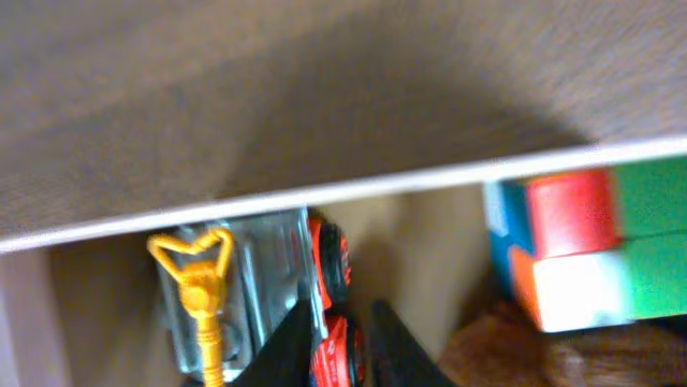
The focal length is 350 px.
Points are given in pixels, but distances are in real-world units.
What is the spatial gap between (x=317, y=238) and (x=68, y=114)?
166 millimetres

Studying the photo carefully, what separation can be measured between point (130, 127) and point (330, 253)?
133 millimetres

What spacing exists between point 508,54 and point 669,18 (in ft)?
0.220

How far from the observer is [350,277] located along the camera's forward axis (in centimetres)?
17.2

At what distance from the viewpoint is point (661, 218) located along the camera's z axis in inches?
4.09

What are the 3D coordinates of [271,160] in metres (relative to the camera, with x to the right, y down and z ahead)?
(-0.037, -0.017, 0.177)

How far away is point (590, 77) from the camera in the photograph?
0.155 meters

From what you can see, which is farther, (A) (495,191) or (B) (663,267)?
(A) (495,191)

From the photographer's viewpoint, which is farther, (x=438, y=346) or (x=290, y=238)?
(x=438, y=346)

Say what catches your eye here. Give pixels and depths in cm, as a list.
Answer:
- toy truck [247,290]: 10.6 cm
- colour cube [580,247]: 10.8 cm

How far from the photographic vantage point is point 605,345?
106 millimetres

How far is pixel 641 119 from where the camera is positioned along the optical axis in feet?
0.503

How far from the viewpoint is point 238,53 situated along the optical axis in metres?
0.177

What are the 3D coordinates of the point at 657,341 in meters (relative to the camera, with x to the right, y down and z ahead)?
(0.096, 0.045, 0.106)

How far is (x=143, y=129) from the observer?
0.612 ft

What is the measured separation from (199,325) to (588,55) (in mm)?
190

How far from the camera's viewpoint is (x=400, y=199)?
0.167 m
